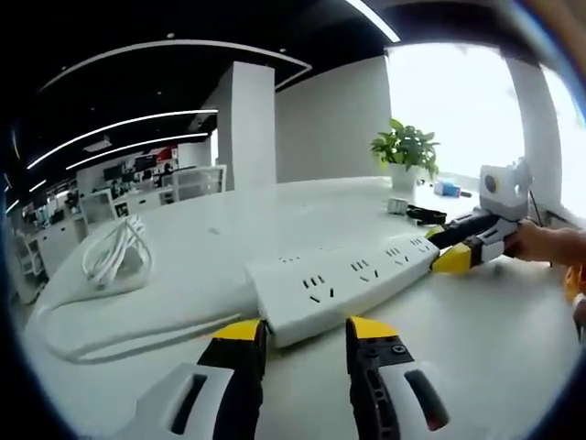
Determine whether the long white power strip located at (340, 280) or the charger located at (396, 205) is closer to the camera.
long white power strip
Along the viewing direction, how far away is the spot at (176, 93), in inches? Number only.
97.3
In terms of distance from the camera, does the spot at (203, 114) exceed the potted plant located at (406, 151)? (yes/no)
Yes
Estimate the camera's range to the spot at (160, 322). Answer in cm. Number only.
12.1
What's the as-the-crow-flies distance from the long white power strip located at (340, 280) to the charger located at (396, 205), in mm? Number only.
339
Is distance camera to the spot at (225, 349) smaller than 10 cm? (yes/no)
Yes
